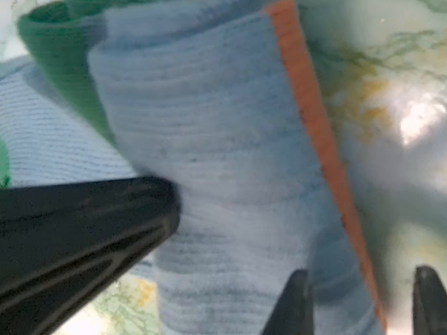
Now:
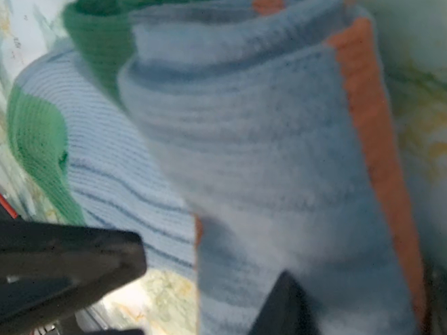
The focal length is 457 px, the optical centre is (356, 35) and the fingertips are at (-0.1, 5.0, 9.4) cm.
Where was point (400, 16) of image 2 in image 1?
[334, 7]
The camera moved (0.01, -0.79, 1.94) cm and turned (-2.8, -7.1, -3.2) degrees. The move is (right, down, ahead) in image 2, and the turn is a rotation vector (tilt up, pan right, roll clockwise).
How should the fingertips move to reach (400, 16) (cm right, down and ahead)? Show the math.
In image 1: (334, 7)
Lens distortion: small
Without the rotation = (334, 7) rotated by (2.8, 7.1, 3.2) degrees = (393, -15)
Disparity in y = -15 - 16 = -31 px
Pixels from centre = -15 - 35 = -50 px
Depth = (focal length * move down - pixels from centre * move ahead) / disparity = (457 * (-0.79) - (-50) * 1.94) / (-31) = (-361.03 - (-97)) / (-31) = -264.03 / (-31) = 8.5 cm
Right of the camera = (x - centre x) * depth / focal length = (400 - 356) * 8.5 / 457 = 0.8 cm
Down from the camera = (y - centre y) * depth / focal length = (16 - 35) * 8.5 / 457 = -0.4 cm
Offset = (right, down, depth) - fingertips = (0.8, -0.4, 8.5) - (-0.1, 5.0, 9.4) = (0.9, -5.4, -0.9) cm
Would closing now pinch that exact spot? no
